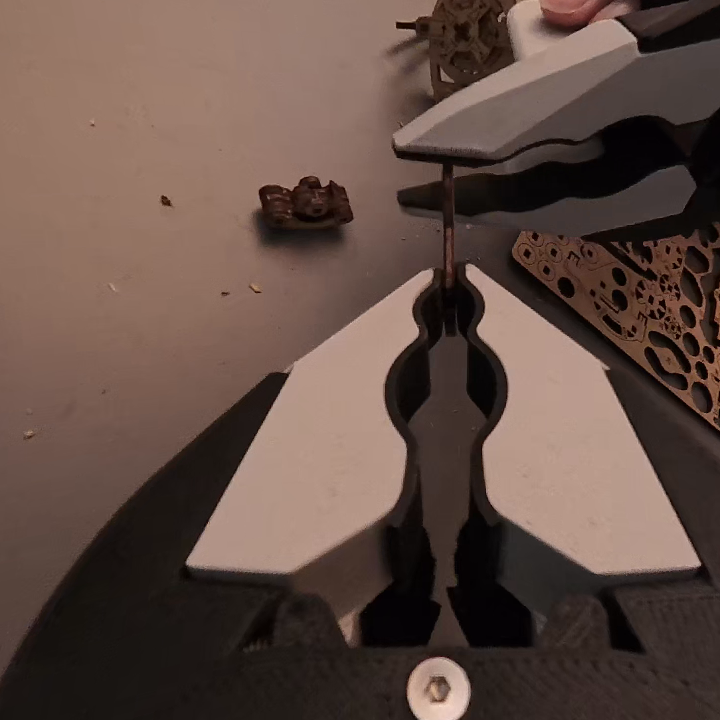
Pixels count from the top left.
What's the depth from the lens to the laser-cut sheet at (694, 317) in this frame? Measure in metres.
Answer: 0.263
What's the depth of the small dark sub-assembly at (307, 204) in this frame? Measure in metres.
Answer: 0.183
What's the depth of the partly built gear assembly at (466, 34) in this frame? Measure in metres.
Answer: 0.211
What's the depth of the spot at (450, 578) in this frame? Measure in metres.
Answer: 0.178
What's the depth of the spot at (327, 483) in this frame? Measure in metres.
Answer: 0.079
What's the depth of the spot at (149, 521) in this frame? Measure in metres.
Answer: 0.079
